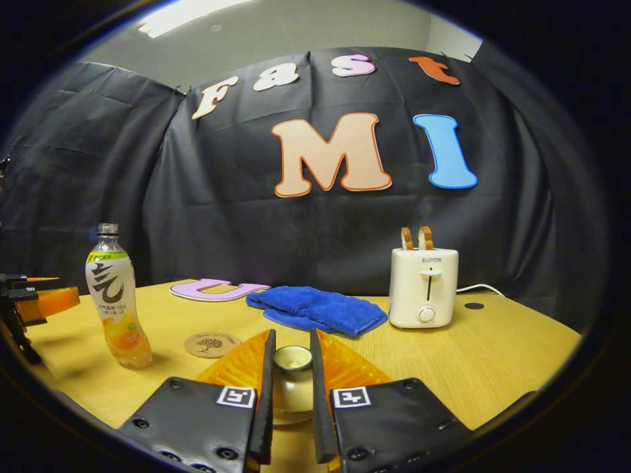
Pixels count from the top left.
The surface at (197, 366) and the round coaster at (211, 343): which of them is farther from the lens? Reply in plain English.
The more distant is the round coaster at (211, 343).

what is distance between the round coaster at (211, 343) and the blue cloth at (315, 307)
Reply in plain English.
Best guess: 25.3 centimetres.

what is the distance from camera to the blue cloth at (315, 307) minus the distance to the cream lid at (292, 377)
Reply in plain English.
About 37.3 centimetres further away.

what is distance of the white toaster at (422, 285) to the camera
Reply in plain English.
Its depth is about 35.9 centimetres.

